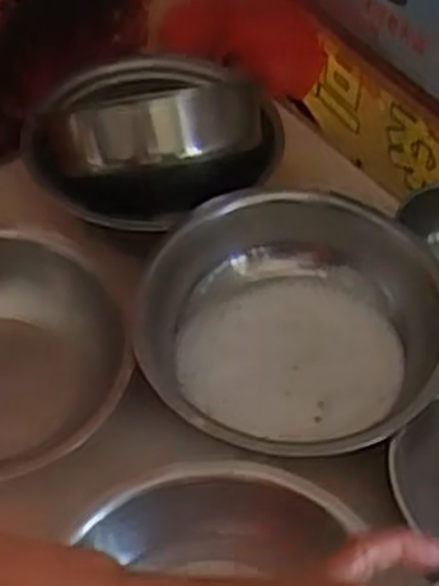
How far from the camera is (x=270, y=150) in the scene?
980 mm

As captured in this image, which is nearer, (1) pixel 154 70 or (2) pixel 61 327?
(2) pixel 61 327

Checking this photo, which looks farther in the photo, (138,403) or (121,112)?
(121,112)

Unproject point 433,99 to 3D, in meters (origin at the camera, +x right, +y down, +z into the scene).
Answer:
(0.265, -0.236, 1.145)

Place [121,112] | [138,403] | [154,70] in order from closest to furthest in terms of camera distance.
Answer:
[138,403]
[121,112]
[154,70]

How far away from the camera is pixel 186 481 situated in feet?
2.595

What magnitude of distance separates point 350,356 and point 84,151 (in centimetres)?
35.4

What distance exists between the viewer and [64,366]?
37.17 inches

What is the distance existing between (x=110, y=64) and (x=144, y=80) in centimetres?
4.5

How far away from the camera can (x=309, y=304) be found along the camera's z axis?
100.1 centimetres

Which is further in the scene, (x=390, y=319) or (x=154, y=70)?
(x=154, y=70)

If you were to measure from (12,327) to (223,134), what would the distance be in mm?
304

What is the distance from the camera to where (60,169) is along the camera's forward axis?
1.012 meters

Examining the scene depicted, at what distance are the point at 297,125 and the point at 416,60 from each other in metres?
0.186

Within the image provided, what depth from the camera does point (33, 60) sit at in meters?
1.138

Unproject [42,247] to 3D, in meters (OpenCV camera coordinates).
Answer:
(-0.186, -0.046, 0.978)

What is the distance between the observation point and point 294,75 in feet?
4.257

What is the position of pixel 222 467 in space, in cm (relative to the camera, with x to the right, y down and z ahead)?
(0.2, 15.7, 80.0)

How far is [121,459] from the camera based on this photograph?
810 millimetres

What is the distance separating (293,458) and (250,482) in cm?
4.6

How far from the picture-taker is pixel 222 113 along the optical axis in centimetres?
95.6

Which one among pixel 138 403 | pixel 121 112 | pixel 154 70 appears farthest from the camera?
pixel 154 70

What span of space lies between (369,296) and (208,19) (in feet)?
1.361
